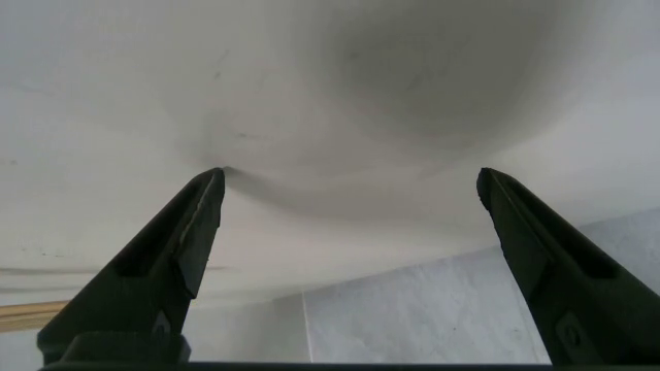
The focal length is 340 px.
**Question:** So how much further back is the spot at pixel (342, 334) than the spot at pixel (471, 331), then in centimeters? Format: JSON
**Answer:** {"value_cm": 21.9}

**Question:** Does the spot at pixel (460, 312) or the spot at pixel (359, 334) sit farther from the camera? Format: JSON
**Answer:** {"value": "spot at pixel (359, 334)"}

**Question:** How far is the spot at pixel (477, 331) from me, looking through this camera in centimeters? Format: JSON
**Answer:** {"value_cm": 65.0}

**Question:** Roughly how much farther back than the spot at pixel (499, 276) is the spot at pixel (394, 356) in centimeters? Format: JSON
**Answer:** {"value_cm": 12.8}

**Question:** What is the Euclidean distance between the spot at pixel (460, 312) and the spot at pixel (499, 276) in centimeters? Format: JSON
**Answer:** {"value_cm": 11.0}

